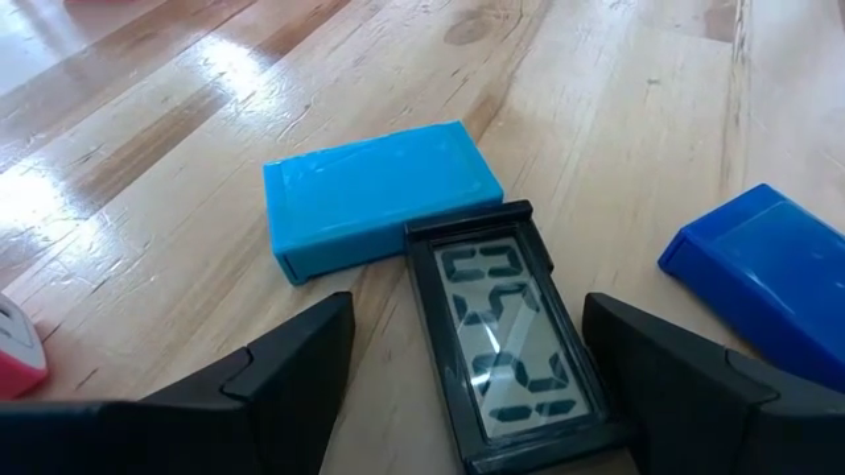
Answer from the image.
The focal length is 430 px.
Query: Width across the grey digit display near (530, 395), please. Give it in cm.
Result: 2.1 cm
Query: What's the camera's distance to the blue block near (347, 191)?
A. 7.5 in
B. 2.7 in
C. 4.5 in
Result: C
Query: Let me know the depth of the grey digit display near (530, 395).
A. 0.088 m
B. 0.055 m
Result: A
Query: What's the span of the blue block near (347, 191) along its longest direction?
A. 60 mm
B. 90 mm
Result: A
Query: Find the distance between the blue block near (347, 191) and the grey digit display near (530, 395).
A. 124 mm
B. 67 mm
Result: B
